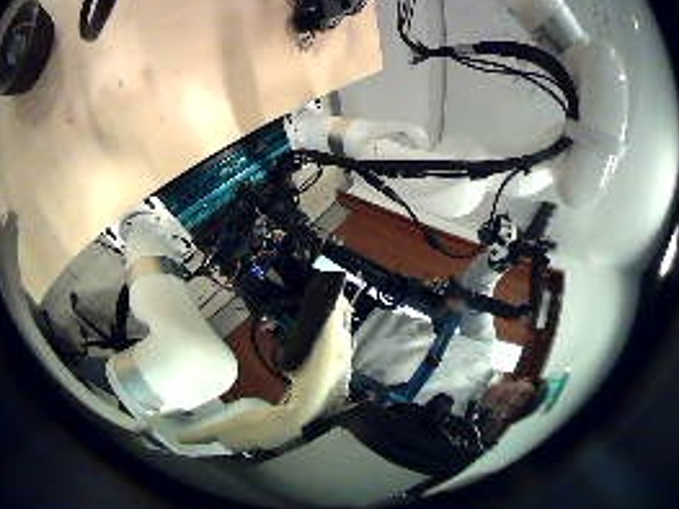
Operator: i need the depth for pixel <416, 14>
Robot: Around 40.2 cm.
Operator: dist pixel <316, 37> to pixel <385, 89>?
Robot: ~90.2 cm
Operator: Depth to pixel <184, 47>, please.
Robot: I'd estimate 11.5 cm.
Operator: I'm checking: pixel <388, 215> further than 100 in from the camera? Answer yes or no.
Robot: no
